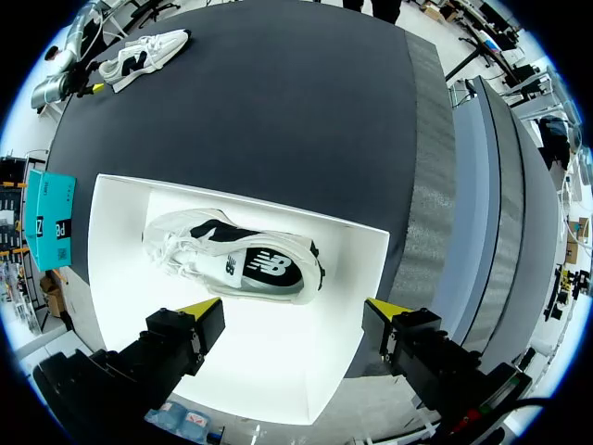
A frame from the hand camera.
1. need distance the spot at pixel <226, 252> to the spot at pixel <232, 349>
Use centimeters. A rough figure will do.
~23 cm
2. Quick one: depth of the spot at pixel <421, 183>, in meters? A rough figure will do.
Depth: 0.31 m.
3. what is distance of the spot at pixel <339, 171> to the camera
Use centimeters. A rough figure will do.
About 31 cm from the camera.
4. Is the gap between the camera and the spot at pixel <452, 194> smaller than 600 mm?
yes
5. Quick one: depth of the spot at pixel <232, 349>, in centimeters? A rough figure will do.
Around 31 cm.
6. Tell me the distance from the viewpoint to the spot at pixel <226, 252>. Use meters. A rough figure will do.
That's 0.22 m.
